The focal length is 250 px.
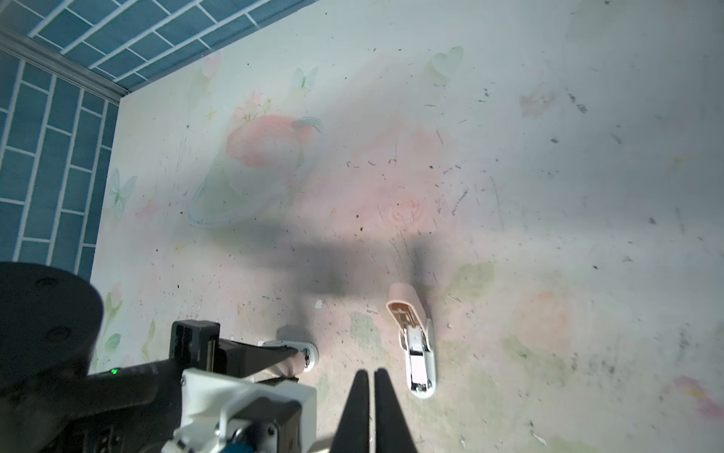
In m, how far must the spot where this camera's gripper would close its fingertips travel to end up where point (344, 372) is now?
0.198

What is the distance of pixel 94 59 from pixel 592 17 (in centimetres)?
84.5

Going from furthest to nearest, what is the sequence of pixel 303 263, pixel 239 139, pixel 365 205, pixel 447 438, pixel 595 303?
1. pixel 239 139
2. pixel 303 263
3. pixel 365 205
4. pixel 447 438
5. pixel 595 303

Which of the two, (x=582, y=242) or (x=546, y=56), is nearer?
(x=582, y=242)

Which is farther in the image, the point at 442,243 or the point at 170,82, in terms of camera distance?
the point at 170,82

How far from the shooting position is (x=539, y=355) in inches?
8.17

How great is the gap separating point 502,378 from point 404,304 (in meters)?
0.105

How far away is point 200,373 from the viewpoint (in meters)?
0.160

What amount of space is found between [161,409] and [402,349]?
0.609ft

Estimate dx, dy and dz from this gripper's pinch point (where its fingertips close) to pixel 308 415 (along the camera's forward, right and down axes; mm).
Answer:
(52, -33, 45)

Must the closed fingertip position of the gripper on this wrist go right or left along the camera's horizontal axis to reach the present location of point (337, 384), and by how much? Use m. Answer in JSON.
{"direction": "left", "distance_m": 0.032}

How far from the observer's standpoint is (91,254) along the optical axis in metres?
0.559

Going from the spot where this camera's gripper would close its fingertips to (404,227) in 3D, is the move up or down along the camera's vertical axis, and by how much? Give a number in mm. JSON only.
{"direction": "up", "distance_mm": 60}

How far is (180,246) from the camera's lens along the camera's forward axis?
417mm

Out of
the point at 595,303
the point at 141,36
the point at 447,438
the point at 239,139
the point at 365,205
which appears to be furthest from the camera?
the point at 141,36

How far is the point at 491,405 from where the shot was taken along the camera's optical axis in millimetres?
216

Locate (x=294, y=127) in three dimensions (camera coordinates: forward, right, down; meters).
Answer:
(0.354, -0.102, -0.143)

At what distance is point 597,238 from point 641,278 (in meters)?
0.037

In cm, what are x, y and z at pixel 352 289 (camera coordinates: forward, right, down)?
(28.2, -1.7, 5.5)

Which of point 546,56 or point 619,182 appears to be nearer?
point 619,182

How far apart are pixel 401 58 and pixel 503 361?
0.316 m

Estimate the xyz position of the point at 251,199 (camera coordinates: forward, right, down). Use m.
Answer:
(0.367, -0.168, -0.051)

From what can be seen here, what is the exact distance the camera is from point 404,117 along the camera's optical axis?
0.288 metres

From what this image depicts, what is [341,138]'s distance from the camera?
1.047 ft

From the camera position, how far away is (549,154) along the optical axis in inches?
8.87

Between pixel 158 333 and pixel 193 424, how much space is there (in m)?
0.352

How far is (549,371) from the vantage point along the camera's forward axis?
0.203m
